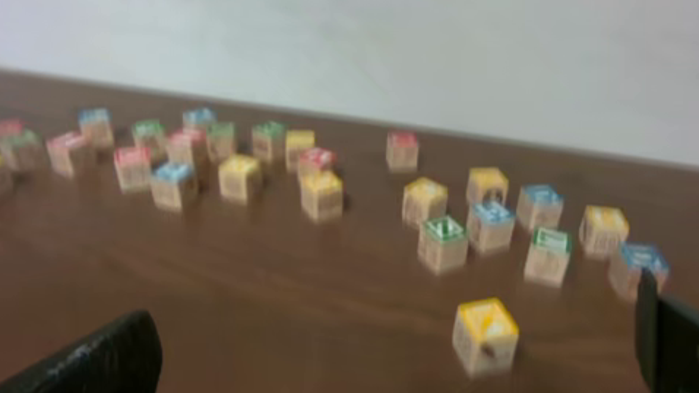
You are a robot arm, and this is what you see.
Query: How far does the camera sit from the lone yellow block at pixel column 486, row 335?
Result: 11.5 in
Query: What distance is the surface at column 679, row 24 from the camera at?
Result: 19.2 in
Query: The surface at column 698, row 206 closer than the surface at column 24, row 361? (yes/no)
Result: No
Query: From where this photo was taken, how far away is the surface at column 12, row 256?
Result: 15.7 in
